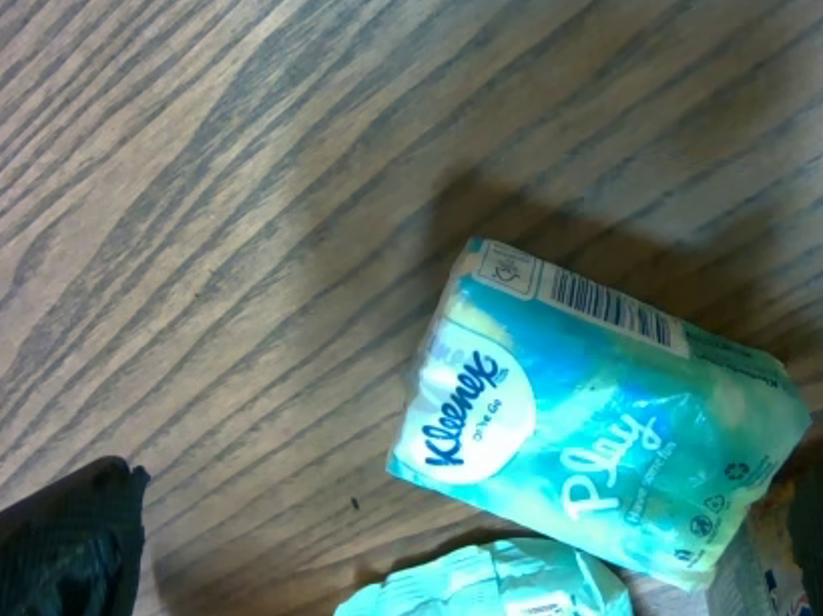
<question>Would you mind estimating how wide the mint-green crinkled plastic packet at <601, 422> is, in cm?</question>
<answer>7.4</answer>
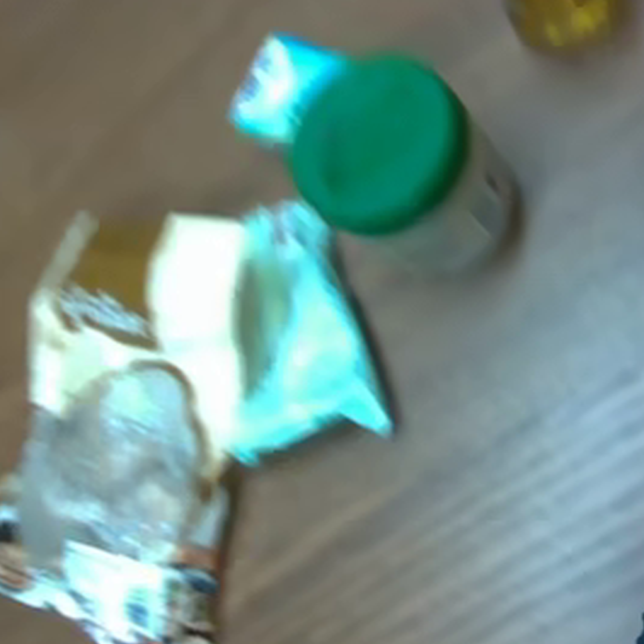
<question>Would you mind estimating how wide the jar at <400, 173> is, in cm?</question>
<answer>5.8</answer>
